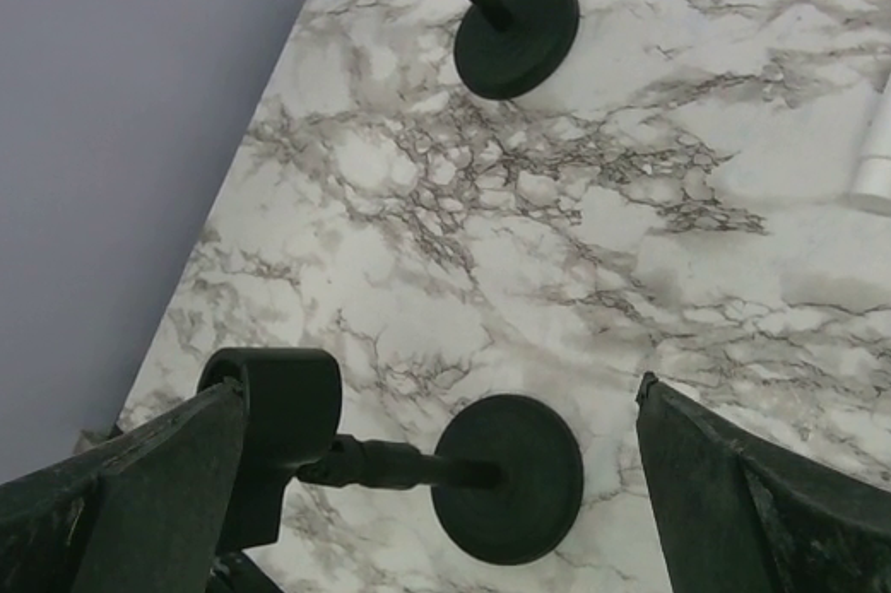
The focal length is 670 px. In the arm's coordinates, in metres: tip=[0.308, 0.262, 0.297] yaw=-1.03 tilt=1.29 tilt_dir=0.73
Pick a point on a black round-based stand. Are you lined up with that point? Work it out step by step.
Black round-based stand: at (508, 523)
Where the gripper would land if lowered vertically: (730, 492)
Error right in the image ≈ -0.134 m
Error up in the image ≈ -0.012 m
Image right, in the arm's axes = (cos(yaw), sin(yaw)) = (cos(-1.03), sin(-1.03)) = (0.515, -0.857)
Image up, in the arm's axes = (-sin(yaw), cos(yaw)) = (0.857, 0.515)
Move = error right × image right + error up × image up = -0.134 × (0.515, -0.857) + (-0.012) × (0.857, 0.515) = (-0.079, 0.109) m
Goal = tip + move = (0.308, 0.262) + (-0.079, 0.109) = (0.229, 0.371) m
Length of the move = √((-0.079)² + 0.109²) = 0.135 m
Lined up (within 0.02 m)? 0.135 ≥ 0.02, so no
